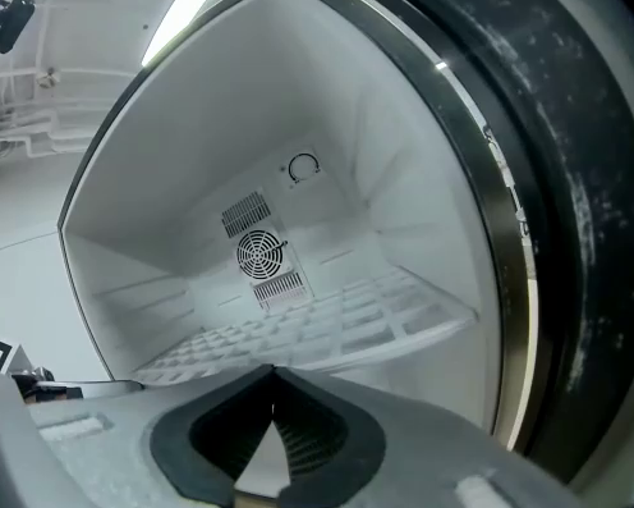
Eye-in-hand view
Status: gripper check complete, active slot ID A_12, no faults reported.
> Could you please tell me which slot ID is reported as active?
The active slot ID is A_12.
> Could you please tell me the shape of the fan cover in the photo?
Round
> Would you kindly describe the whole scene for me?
The view looks into an open, white-lined compartment that resembles a refrigerator, with an empty white grid-like shelf inside. Vents and a fan cover are set into the back wall, and a thick dark edge curves along the right side. The gripper's dark jaws are at the bottom, and a bright ceiling light and pipes appear at the upper left.
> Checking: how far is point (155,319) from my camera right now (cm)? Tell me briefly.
In camera coordinates, point (155,319) has a depth of 23.0 cm.
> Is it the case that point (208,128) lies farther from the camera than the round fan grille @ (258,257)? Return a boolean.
false
